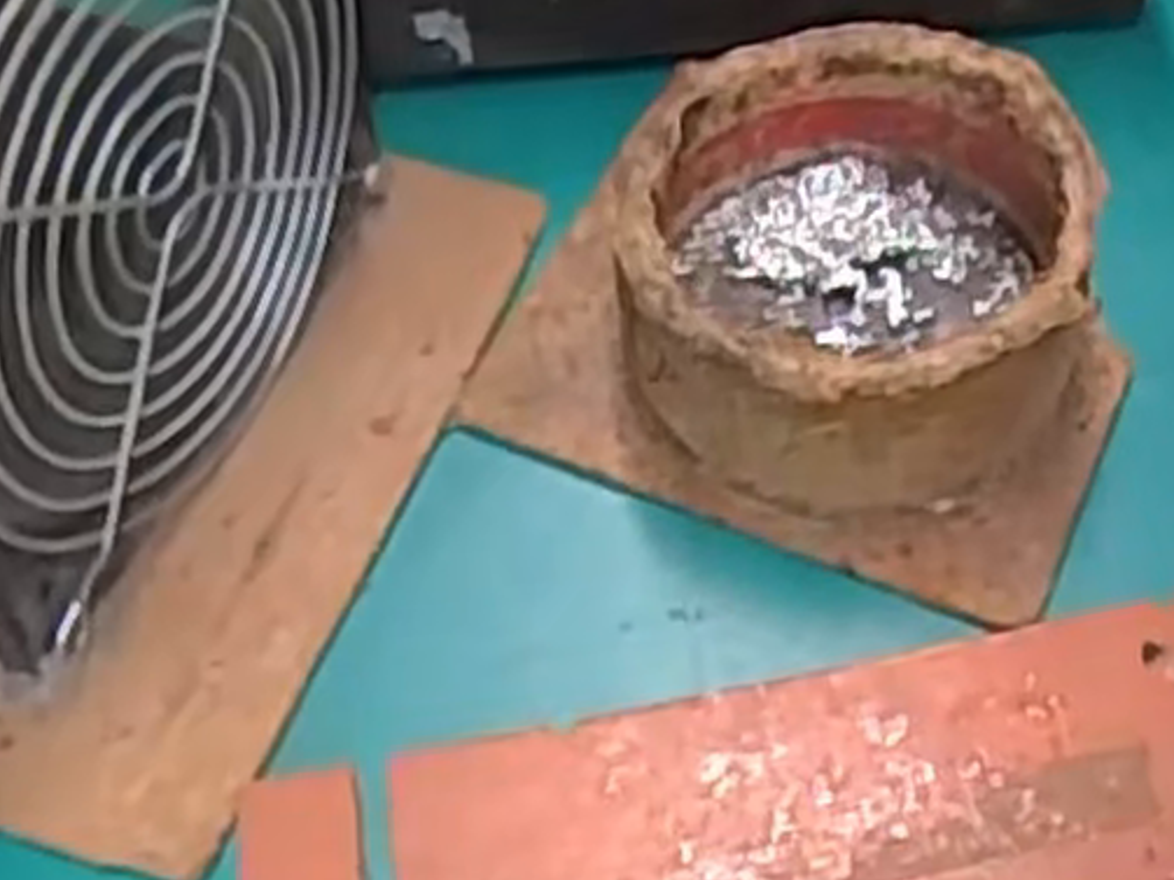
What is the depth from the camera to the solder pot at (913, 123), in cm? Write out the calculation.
Opposite edges: (608, 240), (1097, 240)
Physical span parallel to the image plane: about 8.7 cm
Apparent span = 1097 - 608 = 489 px
Focal length: about 1770 px
Depth = focal length * physical span / apparent span = 1770 * 8.7 / 489 = 31.5 cm
